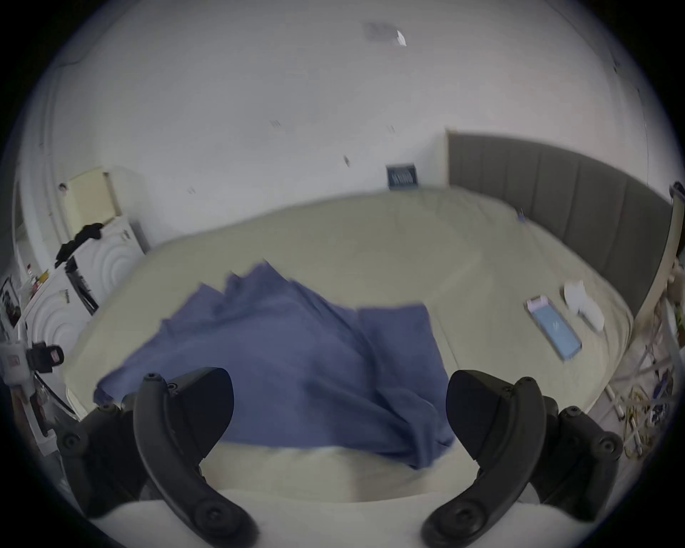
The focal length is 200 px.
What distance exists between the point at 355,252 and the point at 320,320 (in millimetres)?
230

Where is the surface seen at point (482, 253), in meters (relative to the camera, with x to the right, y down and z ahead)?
(0.343, -0.052, 0.419)

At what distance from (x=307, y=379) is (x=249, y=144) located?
1153mm

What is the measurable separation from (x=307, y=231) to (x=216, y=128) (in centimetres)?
88.5

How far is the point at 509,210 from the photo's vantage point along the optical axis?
53.2 centimetres

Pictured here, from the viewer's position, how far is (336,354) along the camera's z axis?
0.248m

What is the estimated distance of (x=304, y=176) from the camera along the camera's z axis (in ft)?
3.331

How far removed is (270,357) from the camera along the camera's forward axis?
0.250m

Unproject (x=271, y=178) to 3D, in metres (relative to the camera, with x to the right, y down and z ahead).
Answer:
(-0.396, -0.532, 1.001)

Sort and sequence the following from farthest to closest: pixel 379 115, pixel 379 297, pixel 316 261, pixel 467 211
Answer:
pixel 379 115
pixel 467 211
pixel 316 261
pixel 379 297

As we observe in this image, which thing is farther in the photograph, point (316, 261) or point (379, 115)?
point (379, 115)

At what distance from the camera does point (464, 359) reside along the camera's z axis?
24.6cm

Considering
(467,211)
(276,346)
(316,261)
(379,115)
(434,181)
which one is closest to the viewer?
(276,346)

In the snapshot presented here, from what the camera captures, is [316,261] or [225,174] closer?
[316,261]

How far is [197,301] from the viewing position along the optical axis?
42.1 cm

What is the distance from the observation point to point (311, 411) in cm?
19.1

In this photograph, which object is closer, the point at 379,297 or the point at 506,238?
the point at 379,297

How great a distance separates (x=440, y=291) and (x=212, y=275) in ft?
2.020

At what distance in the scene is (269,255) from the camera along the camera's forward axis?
22.52 inches

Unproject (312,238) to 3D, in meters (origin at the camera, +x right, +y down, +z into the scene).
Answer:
(-0.095, -0.113, 0.619)

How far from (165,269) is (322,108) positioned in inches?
42.45

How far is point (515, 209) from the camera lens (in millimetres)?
525

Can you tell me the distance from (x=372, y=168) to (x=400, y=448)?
116.5 cm
